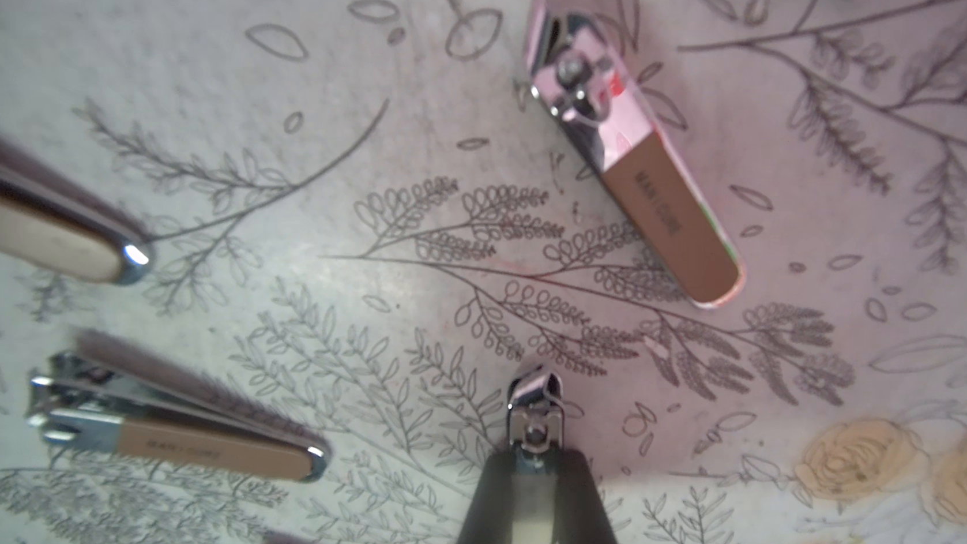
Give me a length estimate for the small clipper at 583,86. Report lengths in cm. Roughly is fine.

6 cm

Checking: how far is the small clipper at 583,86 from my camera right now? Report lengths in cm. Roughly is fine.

5 cm

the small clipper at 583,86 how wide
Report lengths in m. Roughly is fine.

0.01 m

